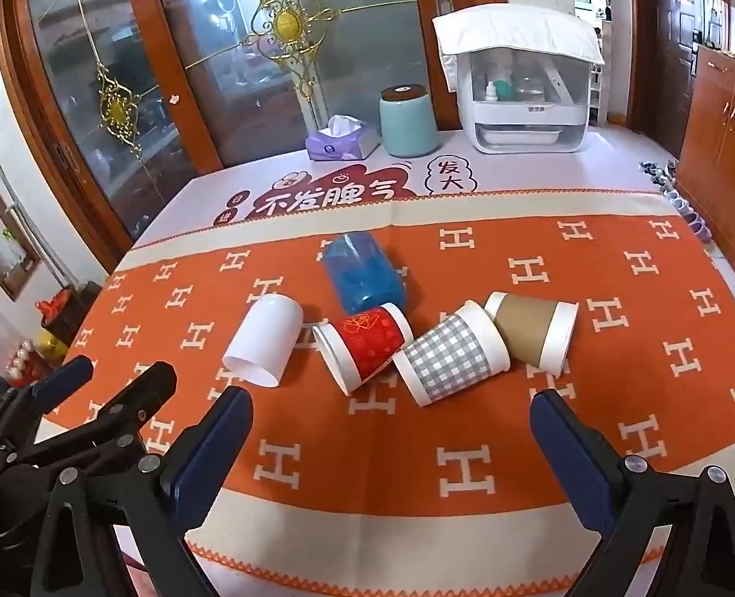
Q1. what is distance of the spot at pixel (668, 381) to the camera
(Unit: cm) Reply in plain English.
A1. The camera sees the spot at pixel (668, 381) at a depth of 24.2 cm.

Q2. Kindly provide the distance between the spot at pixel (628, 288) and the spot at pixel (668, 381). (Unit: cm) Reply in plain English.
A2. The real-world distance between the spot at pixel (628, 288) and the spot at pixel (668, 381) is approximately 13.5 cm.

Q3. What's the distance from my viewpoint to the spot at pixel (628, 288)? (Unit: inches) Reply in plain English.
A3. The distance from the camera to the spot at pixel (628, 288) is 13.0 in.

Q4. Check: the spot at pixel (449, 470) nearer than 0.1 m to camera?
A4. no

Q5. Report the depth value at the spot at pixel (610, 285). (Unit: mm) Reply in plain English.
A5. The camera sees the spot at pixel (610, 285) at a depth of 341 mm.

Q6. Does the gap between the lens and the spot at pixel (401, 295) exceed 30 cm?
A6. yes

